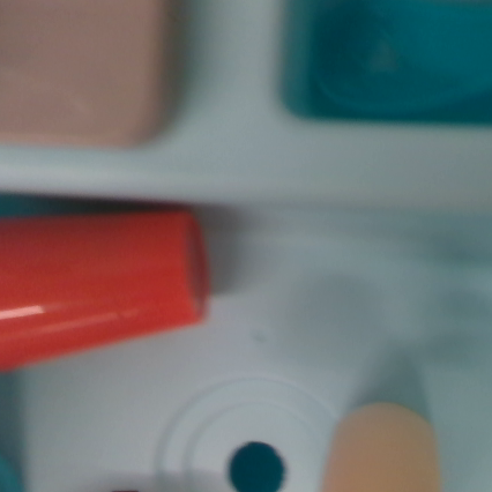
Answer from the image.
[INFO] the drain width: 17 mm
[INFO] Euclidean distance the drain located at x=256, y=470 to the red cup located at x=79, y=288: 80 mm
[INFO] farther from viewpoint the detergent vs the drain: the drain
